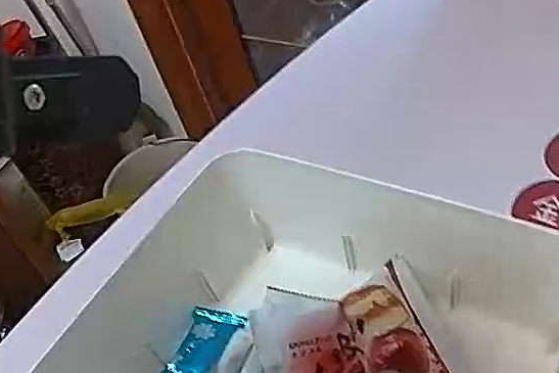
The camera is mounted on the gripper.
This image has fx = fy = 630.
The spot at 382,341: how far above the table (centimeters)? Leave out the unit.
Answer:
5.8
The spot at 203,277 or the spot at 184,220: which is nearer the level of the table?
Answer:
spot at 203,277
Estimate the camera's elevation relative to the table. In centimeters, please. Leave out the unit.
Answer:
33.3
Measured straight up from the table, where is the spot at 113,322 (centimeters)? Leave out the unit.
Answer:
6.4
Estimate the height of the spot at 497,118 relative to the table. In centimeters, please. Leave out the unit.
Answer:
0.0
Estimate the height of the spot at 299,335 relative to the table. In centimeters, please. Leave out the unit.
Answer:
5.0
